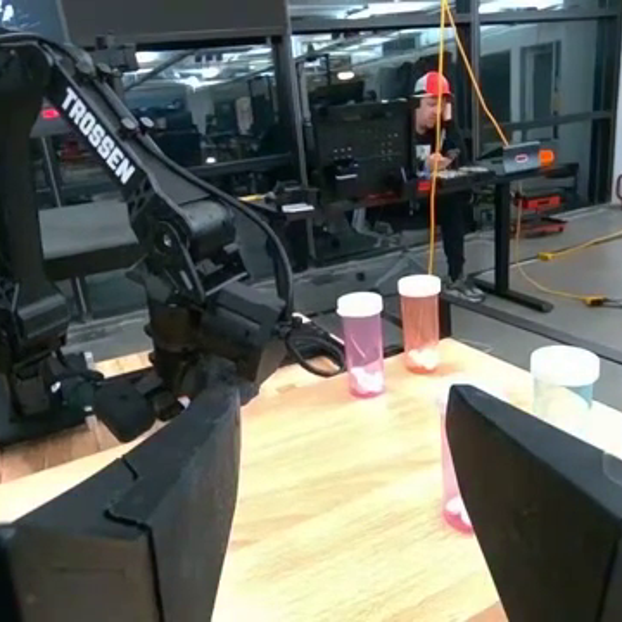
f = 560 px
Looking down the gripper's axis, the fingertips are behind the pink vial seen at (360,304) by 22.2 centimeters.
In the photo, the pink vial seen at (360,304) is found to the right of the gripper.
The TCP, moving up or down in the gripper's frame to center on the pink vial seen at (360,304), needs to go 6.1 centimeters down.
